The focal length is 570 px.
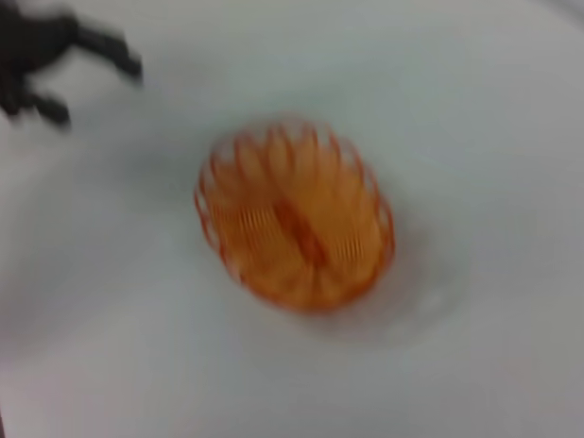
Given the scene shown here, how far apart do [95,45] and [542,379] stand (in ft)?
1.210

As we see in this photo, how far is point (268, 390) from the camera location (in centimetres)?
36.4

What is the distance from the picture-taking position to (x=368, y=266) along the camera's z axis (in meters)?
0.376

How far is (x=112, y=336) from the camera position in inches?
16.16

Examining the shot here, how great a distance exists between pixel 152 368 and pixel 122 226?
0.130 meters

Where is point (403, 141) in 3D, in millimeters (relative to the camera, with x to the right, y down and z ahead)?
(89, -62, 456)

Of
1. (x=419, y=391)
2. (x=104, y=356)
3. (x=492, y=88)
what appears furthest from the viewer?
(x=492, y=88)

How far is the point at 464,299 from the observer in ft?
1.216

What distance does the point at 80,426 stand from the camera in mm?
377

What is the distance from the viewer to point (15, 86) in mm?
398

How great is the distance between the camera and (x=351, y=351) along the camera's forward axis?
0.366 m

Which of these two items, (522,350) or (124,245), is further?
(124,245)

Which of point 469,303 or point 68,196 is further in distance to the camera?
point 68,196

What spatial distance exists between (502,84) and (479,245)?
6.14 inches

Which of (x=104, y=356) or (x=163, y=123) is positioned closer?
(x=104, y=356)

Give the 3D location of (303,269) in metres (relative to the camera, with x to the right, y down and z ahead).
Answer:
(0.008, 0.034, 0.384)

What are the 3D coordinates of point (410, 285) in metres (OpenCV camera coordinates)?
(0.080, 0.045, 0.384)

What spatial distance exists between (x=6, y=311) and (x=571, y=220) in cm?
41.5

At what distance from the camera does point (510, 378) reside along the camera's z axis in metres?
0.338

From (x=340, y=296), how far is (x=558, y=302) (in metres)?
0.134

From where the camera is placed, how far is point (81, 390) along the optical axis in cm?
39.2

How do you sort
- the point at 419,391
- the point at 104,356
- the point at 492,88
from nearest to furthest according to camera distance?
the point at 419,391, the point at 104,356, the point at 492,88

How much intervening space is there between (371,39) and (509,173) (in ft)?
0.648
